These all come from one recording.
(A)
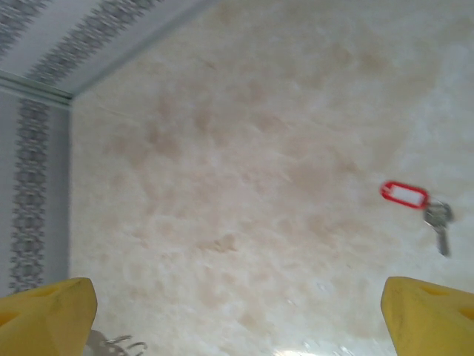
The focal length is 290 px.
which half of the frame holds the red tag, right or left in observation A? right
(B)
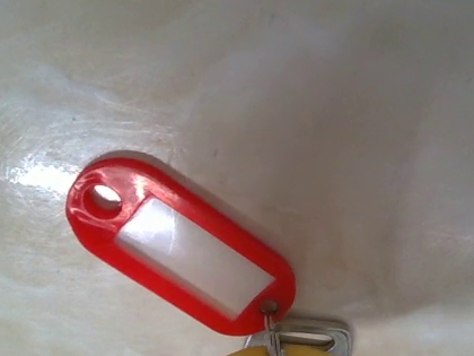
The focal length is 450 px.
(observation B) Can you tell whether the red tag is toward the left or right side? left
